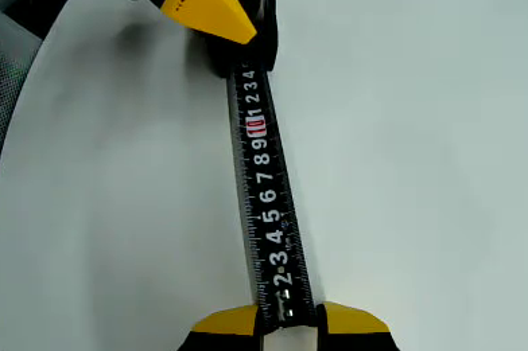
<question>Give me the depth of the tape measure.
A: 9.6 inches
B: 4.6 inches</question>
<answer>B: 4.6 inches</answer>
<question>I'm curious how wide the tape measure is.
A: 0.9 inches
B: 1.9 inches</question>
<answer>A: 0.9 inches</answer>
